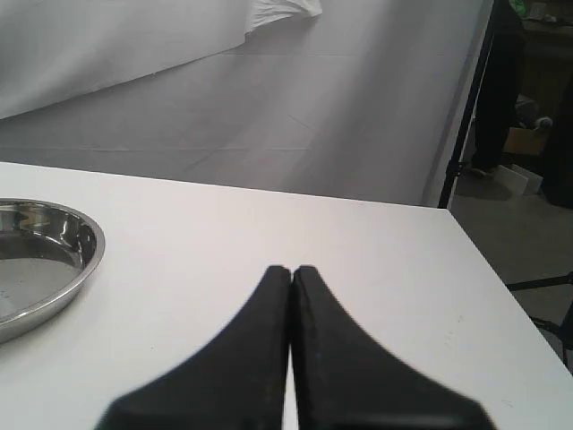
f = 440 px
Q1. How far into the scene is the plate at (40,260), counting from the camera?
[1] 0.88 meters [2] 0.26 meters [3] 0.48 meters [4] 1.61 meters
A1. [3] 0.48 meters

Q2. Tell me which way, left or right, the TCP should go for the plate at (40,260).
[1] left [2] right
A2. [1] left

